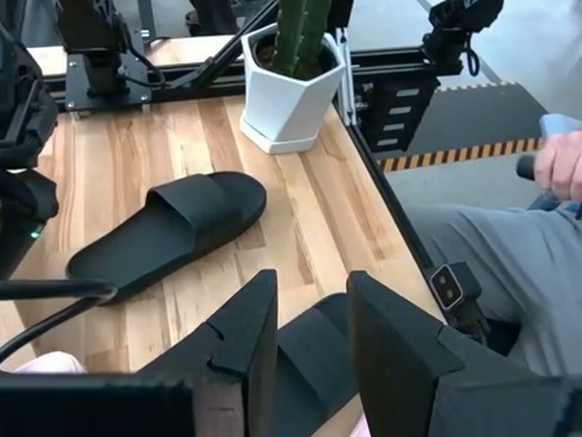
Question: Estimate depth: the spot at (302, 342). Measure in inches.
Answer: 16.0 inches

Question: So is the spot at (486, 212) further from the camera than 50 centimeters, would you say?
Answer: yep

